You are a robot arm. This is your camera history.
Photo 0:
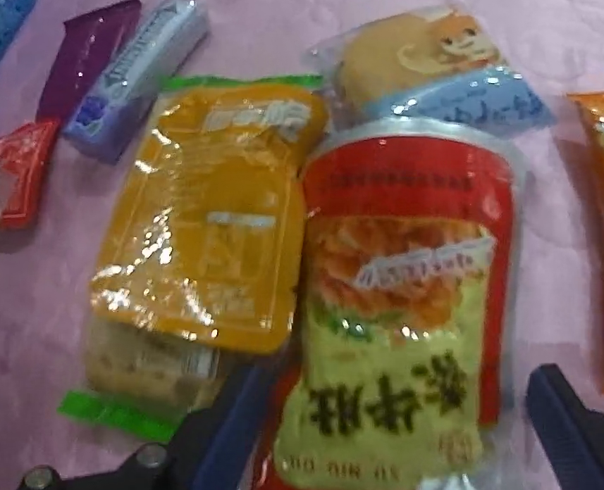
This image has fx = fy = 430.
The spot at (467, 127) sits 10.9 centimeters from the camera.
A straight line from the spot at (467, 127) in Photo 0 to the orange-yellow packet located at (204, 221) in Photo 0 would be 7.8 centimeters long.
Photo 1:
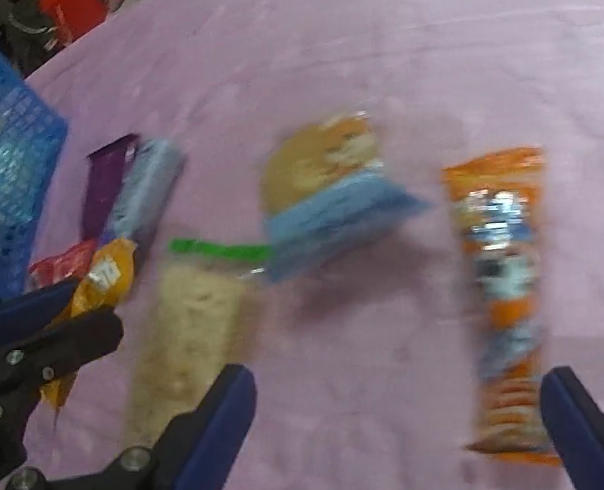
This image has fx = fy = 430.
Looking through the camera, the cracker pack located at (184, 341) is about 18.3 centimeters away.
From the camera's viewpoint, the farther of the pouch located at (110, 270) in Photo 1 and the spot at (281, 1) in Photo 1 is the spot at (281, 1) in Photo 1.
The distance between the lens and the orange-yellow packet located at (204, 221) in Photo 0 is 12.2 centimeters.
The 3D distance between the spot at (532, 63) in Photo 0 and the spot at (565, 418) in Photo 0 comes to 13.2 centimeters.
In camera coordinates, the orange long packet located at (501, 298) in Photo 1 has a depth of 11.5 centimeters.
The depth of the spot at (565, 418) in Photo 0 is 7.2 centimeters.
